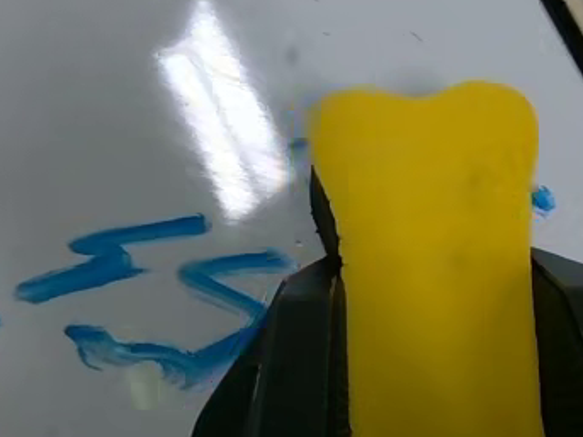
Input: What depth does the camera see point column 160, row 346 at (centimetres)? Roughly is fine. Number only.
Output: 10
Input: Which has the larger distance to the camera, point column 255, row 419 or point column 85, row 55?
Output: point column 85, row 55
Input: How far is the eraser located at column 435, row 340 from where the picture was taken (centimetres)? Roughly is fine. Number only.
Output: 8
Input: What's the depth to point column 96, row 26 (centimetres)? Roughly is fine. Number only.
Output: 11
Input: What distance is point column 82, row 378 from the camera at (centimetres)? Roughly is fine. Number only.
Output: 10
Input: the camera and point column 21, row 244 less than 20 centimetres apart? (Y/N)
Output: Y
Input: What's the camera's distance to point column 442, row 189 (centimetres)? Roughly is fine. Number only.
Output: 9
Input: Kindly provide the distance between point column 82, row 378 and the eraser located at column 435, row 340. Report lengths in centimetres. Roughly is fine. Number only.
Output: 5
